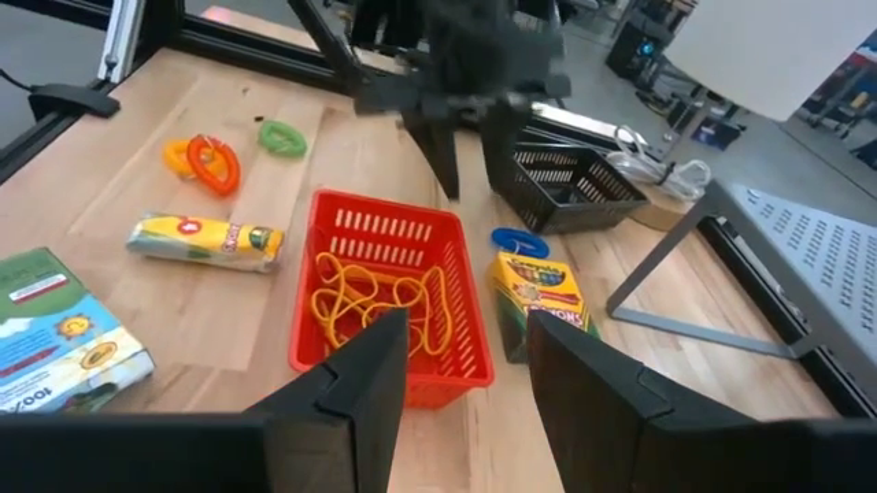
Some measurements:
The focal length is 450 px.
(1) Relative to the gripper, is the yellow packet at pixel [221, 244] on the left?
Solution: Yes.
(2) how much further does the gripper need to advance to be level with the yellow packet at pixel [221, 244]
Solution: Approximately 19.1 cm.
